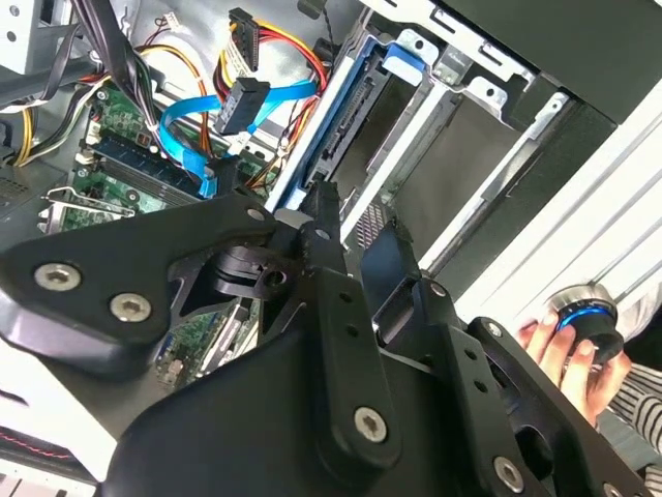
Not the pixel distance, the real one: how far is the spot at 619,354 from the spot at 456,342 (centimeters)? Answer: 40.5
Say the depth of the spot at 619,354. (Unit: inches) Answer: 15.7
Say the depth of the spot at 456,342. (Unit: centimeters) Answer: 9.4
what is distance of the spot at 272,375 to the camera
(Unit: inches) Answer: 2.8
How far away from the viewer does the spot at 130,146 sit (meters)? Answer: 0.324
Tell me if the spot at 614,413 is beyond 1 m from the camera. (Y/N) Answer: N
